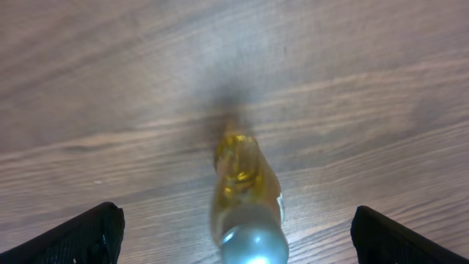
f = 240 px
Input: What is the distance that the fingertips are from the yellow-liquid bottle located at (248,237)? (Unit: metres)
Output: 0.012 m
